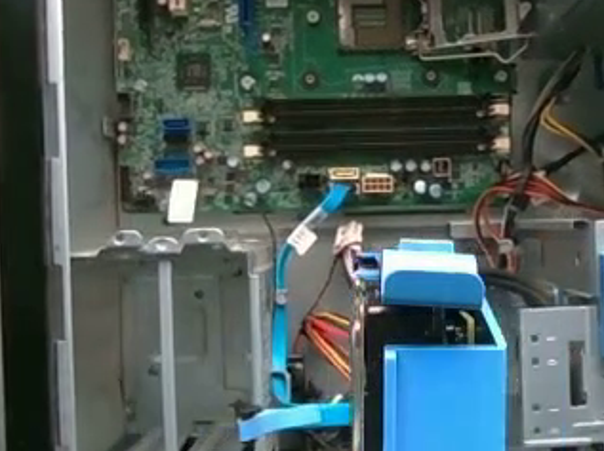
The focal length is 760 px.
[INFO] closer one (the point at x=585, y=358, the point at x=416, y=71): point at x=585, y=358
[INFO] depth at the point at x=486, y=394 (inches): 5
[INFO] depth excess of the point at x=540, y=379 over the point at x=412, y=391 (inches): 8
